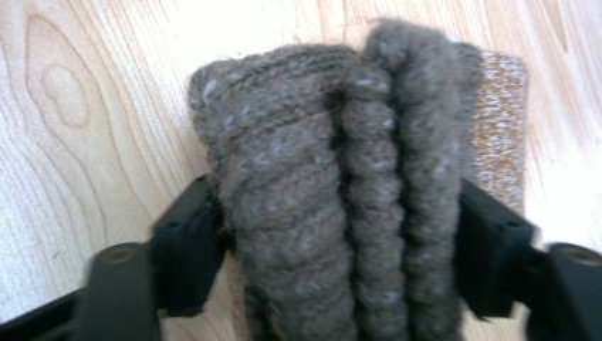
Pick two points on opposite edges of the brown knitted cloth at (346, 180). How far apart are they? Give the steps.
Real span ≈ 5.6 cm
Opposite edges: (219, 180), (459, 180)
Span in pixels = 459 - 219 = 240 px
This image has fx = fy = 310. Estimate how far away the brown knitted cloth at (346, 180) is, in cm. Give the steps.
Depth = focal length * real span / span in pixels = 310 * 5.6 / 240 = 7.2 cm
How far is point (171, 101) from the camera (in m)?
0.13
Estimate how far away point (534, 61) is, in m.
0.19
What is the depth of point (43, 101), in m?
0.11
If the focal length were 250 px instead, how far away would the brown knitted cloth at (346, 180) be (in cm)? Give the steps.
Depth = focal length * real span / span in pixels = 250 * 5.6 / 240 = 5.8 cm
